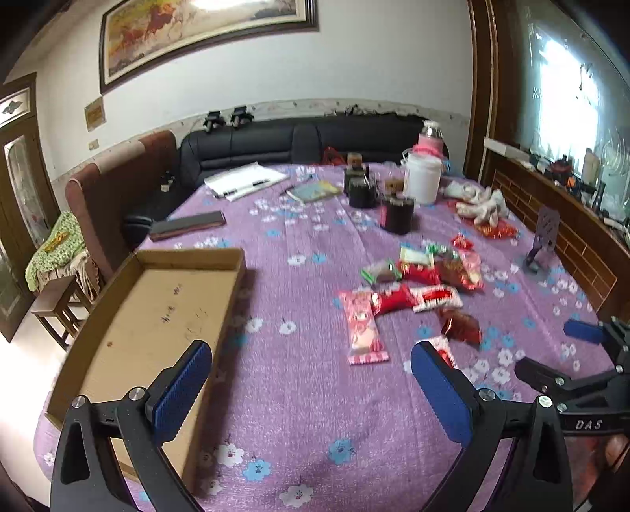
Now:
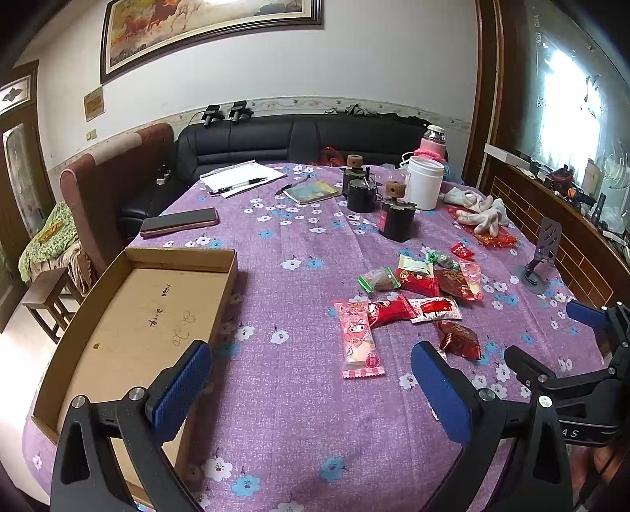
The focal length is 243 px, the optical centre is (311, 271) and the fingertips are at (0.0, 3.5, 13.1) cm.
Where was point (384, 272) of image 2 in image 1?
[385, 264]
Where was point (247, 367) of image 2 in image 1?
[257, 357]
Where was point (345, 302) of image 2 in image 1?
[349, 293]
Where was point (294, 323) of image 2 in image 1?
[301, 314]
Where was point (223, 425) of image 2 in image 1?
[234, 412]
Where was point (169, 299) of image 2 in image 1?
[181, 297]
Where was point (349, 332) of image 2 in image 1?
[353, 321]
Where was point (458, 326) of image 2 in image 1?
[459, 313]
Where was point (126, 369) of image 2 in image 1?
[140, 365]
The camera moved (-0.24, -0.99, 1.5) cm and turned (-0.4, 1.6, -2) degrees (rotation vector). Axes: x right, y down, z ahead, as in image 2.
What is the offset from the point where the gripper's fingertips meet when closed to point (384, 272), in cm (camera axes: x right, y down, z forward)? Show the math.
Same point in image 1: (385, 264)
Lens distortion: small
With the camera's turn undone = (385, 264) rotated by (0.4, -1.6, 2) degrees = (378, 265)
Disparity in y = 265 - 272 = -7 px, too small to triangulate
Depth by eye ≈ 29.7 cm
Right of the camera ≈ 9.2 cm
Down from the camera ≈ 0.2 cm
From the fingertips = (right, down, depth) - fingertips = (9.2, 0.2, 29.7) - (0.0, 3.5, 13.1) = (9.2, -3.3, 16.6) cm
Between the fingers? no
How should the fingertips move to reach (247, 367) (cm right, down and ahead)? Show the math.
Same point in image 1: (257, 357)
Lens distortion: too large to triangulate
Depth by eye ≈ 22.0 cm
Right of the camera ≈ -6.3 cm
Down from the camera ≈ 9.5 cm
From the fingertips = (right, down, depth) - fingertips = (-6.3, 9.5, 22.0) - (0.0, 3.5, 13.1) = (-6.3, 6.0, 8.9) cm
Between the fingers? no
